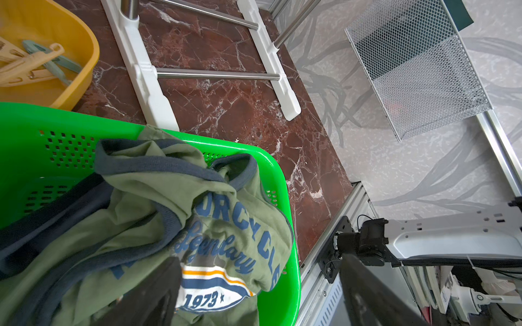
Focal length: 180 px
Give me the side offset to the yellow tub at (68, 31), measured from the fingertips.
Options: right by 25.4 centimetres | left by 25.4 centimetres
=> left by 25.4 centimetres
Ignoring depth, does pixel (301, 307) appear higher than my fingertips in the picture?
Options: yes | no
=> no
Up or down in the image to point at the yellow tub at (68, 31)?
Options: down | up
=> up
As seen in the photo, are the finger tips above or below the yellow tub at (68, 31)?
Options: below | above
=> below
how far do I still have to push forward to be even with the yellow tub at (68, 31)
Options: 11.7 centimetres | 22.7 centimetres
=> 22.7 centimetres
